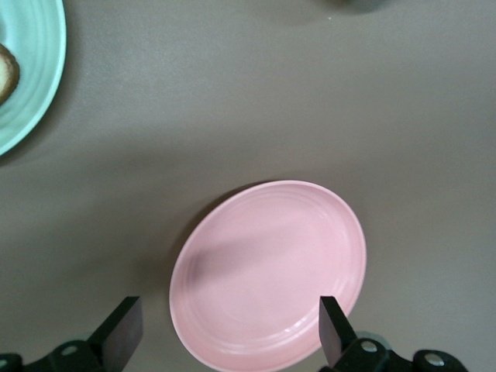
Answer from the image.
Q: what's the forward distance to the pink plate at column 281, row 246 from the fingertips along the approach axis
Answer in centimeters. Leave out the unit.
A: 13.6
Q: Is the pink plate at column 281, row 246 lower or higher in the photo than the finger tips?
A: higher
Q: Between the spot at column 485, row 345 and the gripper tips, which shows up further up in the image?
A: the gripper tips
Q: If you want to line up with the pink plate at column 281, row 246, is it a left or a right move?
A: right
